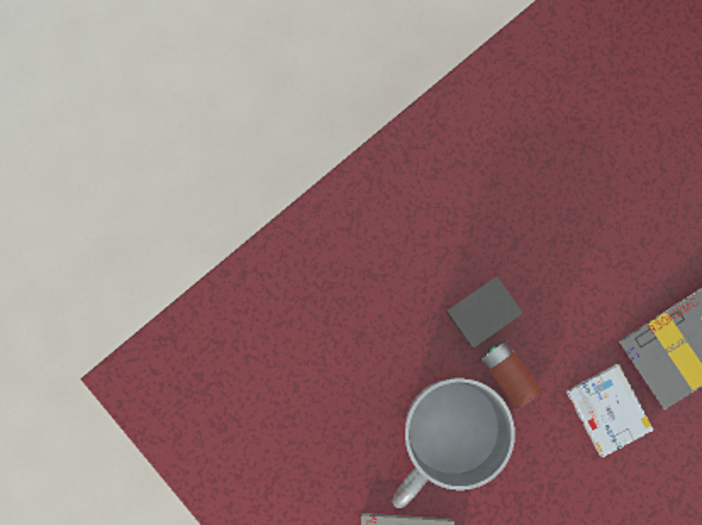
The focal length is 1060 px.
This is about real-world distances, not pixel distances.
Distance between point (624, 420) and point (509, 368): 4 inches
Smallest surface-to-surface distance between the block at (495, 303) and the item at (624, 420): 3 inches
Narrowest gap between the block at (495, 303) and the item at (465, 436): 1 inch
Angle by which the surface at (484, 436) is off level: 0°
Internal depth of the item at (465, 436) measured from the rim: 3 inches
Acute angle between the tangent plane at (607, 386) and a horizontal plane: 0°
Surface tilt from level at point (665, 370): 12°
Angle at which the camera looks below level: 84°
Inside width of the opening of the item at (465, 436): 3 inches
